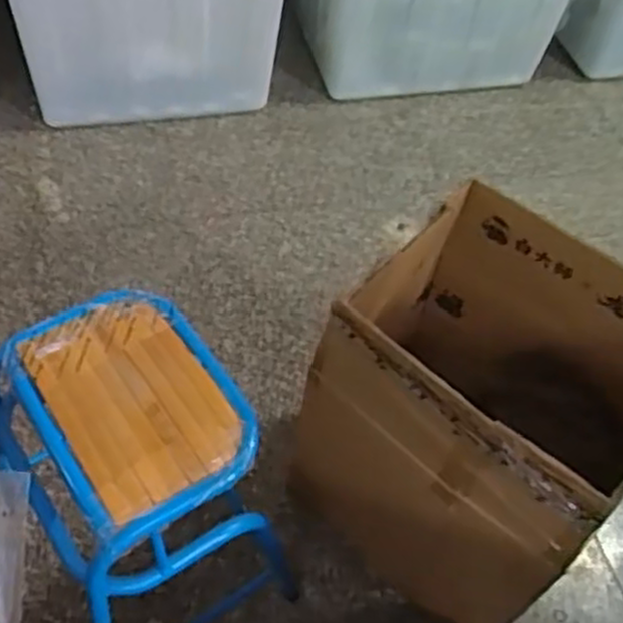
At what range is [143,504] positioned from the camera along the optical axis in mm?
820

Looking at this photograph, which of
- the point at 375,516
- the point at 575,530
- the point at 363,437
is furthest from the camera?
the point at 375,516

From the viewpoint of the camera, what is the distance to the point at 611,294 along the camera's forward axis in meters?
1.045

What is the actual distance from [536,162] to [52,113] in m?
1.210

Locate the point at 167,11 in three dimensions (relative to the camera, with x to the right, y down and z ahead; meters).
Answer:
(-0.332, -0.691, 1.709)

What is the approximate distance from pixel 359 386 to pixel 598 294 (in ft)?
1.138

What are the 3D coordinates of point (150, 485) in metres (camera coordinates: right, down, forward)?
(-0.178, 0.190, 0.828)

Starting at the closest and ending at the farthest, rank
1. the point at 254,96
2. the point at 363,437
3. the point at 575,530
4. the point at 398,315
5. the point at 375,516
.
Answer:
the point at 575,530, the point at 363,437, the point at 375,516, the point at 398,315, the point at 254,96

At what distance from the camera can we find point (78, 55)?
1.780 metres

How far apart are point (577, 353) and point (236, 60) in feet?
3.577

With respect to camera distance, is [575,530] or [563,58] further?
[563,58]

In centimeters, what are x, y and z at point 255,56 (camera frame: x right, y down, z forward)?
(-13.6, -61.6, 181.6)

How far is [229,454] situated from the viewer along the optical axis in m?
0.863

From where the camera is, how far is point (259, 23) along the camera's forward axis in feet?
5.744

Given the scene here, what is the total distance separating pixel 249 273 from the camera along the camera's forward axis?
165.2 cm

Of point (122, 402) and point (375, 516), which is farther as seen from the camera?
point (375, 516)

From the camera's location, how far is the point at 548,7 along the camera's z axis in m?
1.892

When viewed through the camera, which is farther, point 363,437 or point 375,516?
point 375,516

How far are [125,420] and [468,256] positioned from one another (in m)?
0.586

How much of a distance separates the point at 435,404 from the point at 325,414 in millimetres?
258

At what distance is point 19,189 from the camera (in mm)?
1766

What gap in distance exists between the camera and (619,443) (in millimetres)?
1202

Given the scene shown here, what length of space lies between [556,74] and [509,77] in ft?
0.534
